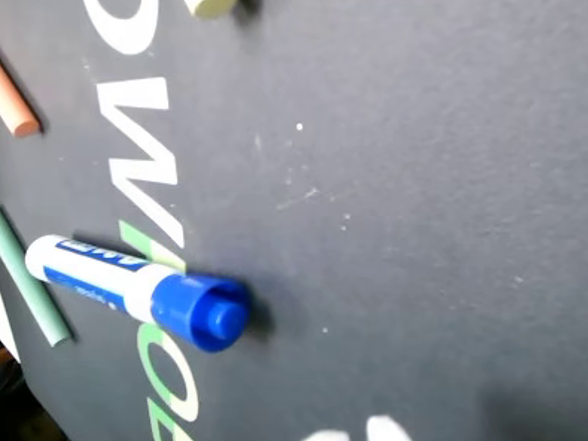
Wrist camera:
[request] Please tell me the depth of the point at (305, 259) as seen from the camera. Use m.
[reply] Depth: 0.12 m.
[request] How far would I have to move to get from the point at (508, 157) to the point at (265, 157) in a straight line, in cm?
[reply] It's about 6 cm.
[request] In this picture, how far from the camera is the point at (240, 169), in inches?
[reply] 5 in, roughly.
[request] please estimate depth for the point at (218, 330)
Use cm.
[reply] Its depth is about 13 cm.
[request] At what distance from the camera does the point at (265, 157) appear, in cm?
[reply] The depth is 11 cm.
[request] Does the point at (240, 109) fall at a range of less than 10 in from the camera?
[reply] Yes.
